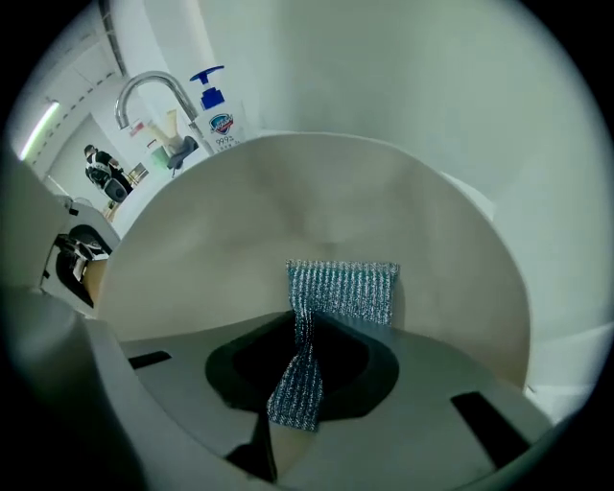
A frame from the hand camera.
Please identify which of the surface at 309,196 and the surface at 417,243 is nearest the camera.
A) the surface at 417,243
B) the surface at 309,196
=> A) the surface at 417,243
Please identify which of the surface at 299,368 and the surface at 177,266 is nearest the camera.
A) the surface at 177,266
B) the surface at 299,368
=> B) the surface at 299,368
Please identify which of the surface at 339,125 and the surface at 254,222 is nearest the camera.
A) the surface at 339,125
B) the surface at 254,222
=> B) the surface at 254,222
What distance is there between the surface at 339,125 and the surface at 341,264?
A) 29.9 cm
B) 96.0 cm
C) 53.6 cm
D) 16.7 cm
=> A) 29.9 cm
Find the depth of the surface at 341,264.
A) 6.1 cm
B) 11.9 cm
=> B) 11.9 cm
